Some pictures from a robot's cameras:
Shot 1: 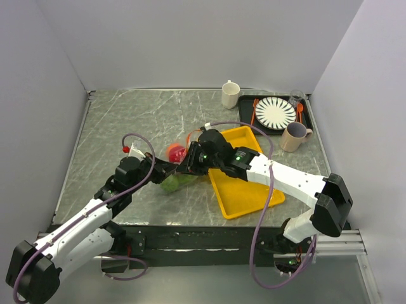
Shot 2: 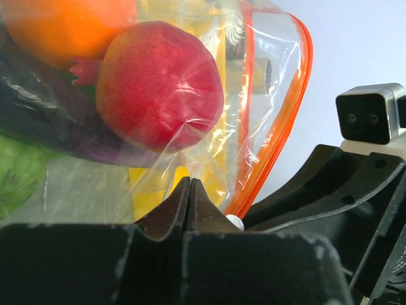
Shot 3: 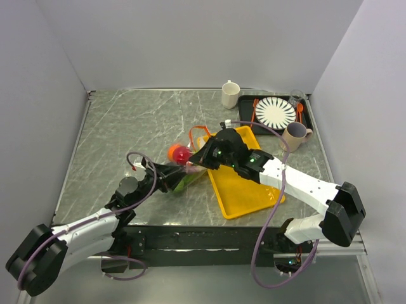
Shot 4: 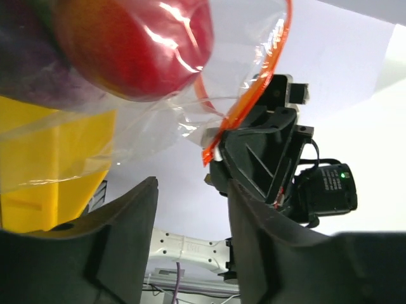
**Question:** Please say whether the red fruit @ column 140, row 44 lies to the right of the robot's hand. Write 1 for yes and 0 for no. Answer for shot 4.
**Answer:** 0

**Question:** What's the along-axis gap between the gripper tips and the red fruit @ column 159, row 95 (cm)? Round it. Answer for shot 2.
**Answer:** The gripper's remaining advance to be level with the red fruit @ column 159, row 95 is 3 centimetres.

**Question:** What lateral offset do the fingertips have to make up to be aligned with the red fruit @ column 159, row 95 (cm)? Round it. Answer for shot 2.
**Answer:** The sideways correction needed to align the end effector with the red fruit @ column 159, row 95 is 2 centimetres to the left.

